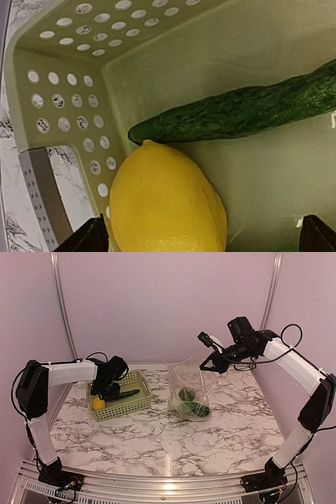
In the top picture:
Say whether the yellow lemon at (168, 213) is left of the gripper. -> Yes.
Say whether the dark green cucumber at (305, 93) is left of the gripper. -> No.
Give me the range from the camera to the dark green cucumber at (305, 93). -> Around 13.6 centimeters.
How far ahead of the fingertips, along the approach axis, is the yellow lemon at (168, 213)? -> Around 3.2 centimeters.
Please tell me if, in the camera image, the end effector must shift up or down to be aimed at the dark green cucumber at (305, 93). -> Up.
